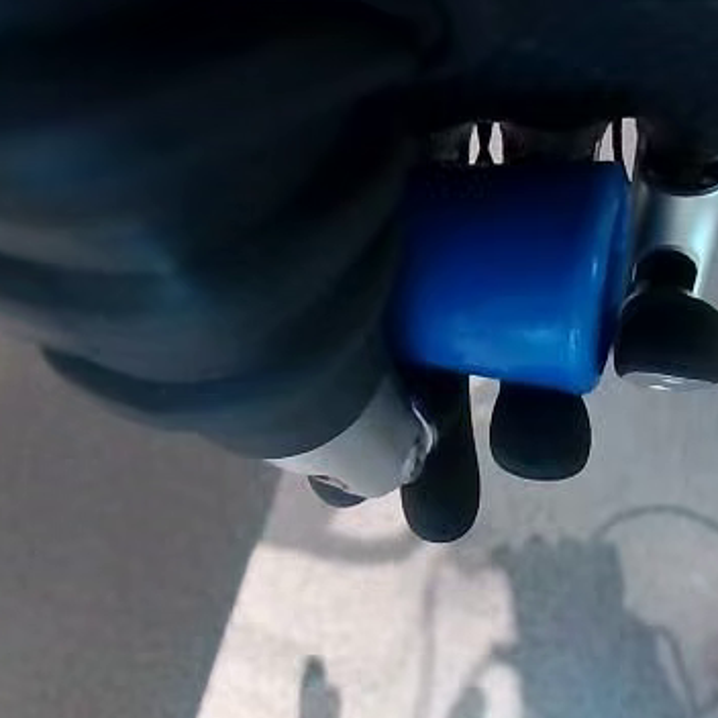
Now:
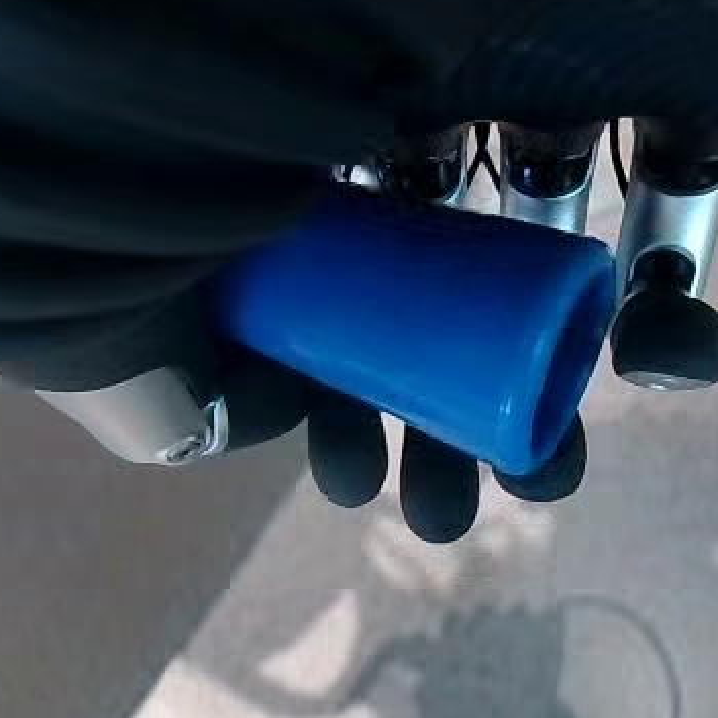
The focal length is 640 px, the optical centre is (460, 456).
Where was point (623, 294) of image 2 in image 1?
on the gripper
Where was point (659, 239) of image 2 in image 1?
on the gripper
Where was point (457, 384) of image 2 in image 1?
moved
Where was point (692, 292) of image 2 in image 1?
on the gripper
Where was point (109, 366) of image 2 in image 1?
on the gripper
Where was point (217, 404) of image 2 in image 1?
on the gripper
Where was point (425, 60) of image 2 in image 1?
on the gripper
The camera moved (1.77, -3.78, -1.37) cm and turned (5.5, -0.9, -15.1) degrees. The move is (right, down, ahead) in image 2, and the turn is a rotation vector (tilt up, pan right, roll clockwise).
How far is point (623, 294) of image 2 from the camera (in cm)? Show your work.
Same point in image 1: it moves with the camera, so can't triangulate
Estimated depth ≈ 13.3 cm
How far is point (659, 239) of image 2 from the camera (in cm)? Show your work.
Same point in image 1: it moves with the camera, so can't triangulate
Estimated depth ≈ 12.7 cm
